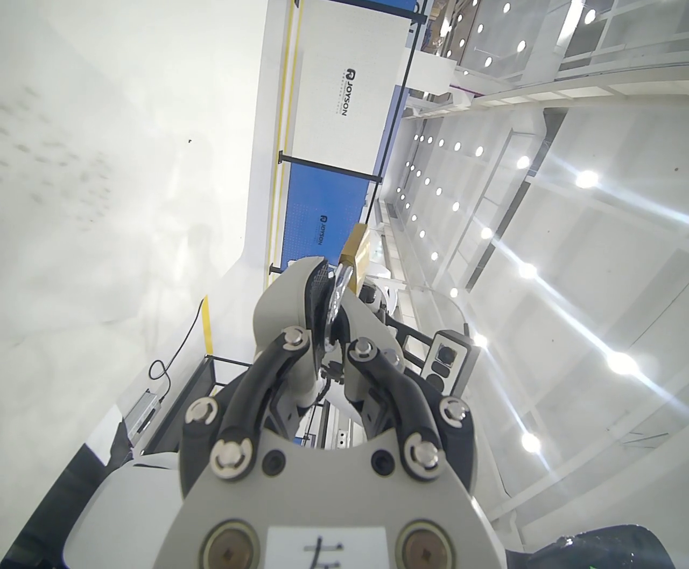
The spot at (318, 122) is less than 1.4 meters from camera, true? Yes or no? No.
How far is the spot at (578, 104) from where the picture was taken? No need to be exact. Approximately 6.3 meters.
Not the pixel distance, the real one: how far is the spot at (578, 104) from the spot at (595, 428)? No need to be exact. Approximately 8.3 meters.
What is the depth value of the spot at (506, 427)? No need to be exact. Approximately 7.3 meters.
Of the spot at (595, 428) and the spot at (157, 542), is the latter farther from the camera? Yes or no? No.
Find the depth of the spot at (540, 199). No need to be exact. Approximately 7.3 meters.
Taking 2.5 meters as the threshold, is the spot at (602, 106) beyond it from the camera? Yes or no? Yes.
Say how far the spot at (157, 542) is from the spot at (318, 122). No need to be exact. Approximately 3.2 meters.
